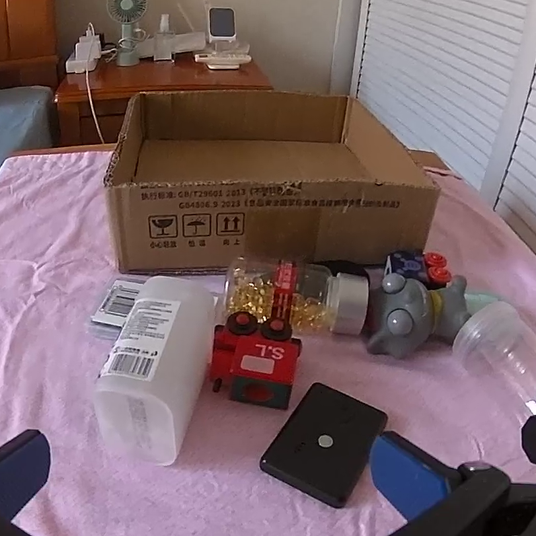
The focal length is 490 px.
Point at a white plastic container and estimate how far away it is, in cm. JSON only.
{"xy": [152, 377], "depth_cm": 21.9}
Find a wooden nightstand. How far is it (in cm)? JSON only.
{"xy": [115, 84], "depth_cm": 95.8}
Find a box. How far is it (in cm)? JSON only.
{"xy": [218, 201], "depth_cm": 33.2}
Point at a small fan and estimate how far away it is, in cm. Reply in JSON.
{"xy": [126, 4], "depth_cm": 99.6}
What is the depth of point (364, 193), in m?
0.336
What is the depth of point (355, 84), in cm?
130.3
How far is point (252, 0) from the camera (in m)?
1.162
